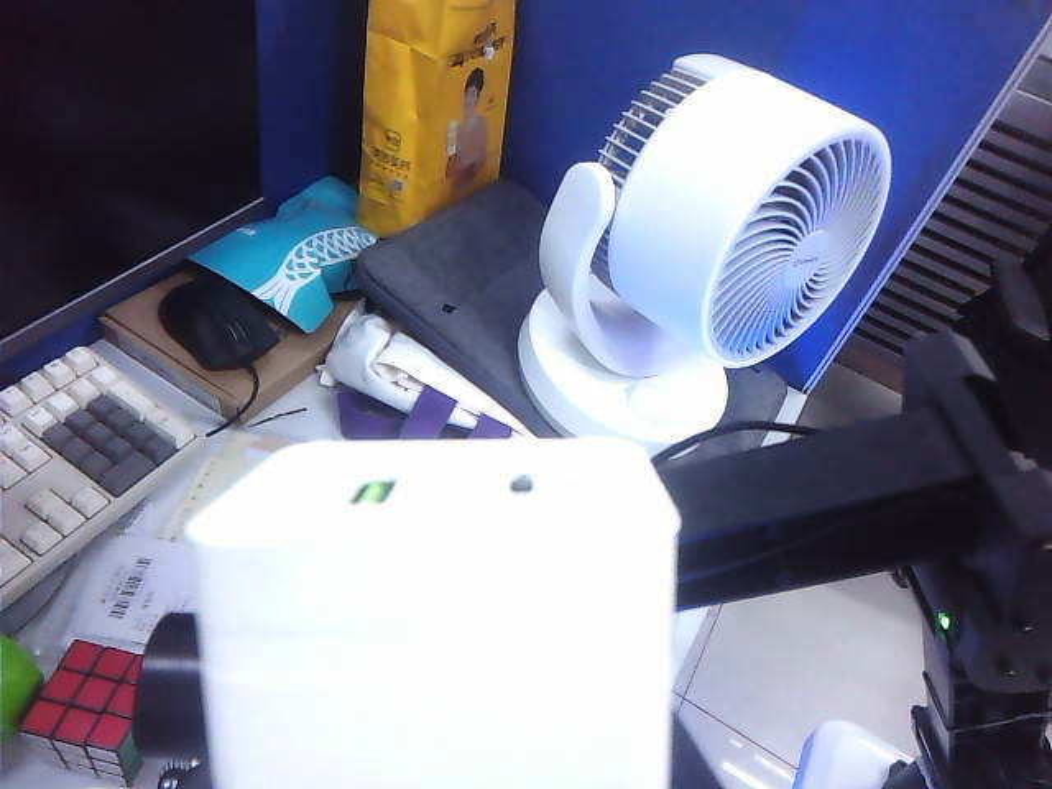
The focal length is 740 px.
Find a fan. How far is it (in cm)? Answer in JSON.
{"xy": [720, 221], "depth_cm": 47.7}
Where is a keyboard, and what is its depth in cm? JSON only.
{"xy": [89, 442], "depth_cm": 57.5}
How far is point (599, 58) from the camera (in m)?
0.782
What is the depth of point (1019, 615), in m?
0.265
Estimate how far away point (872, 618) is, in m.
1.668
